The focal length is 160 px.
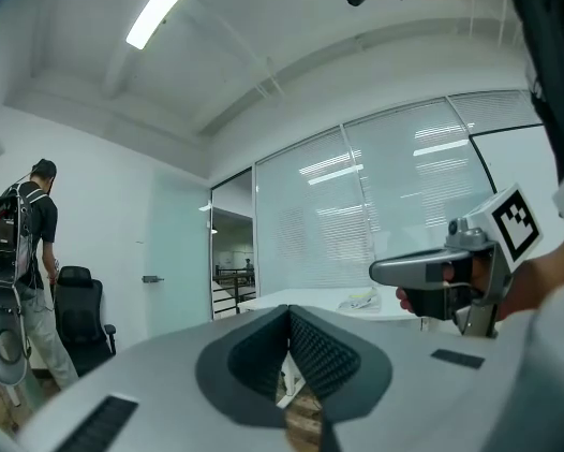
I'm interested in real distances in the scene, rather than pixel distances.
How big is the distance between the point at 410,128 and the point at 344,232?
1026 mm

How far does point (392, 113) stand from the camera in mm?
1059

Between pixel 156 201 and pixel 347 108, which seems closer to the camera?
pixel 347 108

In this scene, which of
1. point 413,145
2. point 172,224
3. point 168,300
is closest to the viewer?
point 413,145

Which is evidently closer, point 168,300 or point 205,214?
point 168,300

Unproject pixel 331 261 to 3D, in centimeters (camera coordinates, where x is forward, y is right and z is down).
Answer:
(120.8, 38.6, 27.6)

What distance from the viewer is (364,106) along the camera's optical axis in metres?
1.194

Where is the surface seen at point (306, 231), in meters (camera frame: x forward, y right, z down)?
(1.360, 0.205, 0.046)

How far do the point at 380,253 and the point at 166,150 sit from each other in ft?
8.460

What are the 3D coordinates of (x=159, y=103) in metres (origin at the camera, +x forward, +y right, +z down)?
(1.602, -1.713, -1.693)

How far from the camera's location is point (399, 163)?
1014 millimetres

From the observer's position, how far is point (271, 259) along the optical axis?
4.905 ft

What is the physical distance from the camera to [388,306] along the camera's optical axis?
22.57 inches

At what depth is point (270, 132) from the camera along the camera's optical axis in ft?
5.687

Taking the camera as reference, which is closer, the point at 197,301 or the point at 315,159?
the point at 315,159

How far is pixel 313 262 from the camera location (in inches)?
50.57

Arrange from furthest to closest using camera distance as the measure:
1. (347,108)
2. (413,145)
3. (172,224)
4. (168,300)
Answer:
(172,224), (168,300), (347,108), (413,145)

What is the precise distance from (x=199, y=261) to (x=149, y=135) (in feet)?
5.654

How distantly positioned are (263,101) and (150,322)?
2997mm

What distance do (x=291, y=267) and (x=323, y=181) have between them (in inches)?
31.34

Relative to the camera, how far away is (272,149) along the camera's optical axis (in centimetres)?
165.3

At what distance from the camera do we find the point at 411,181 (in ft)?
3.138

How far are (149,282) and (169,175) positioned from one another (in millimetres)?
1254
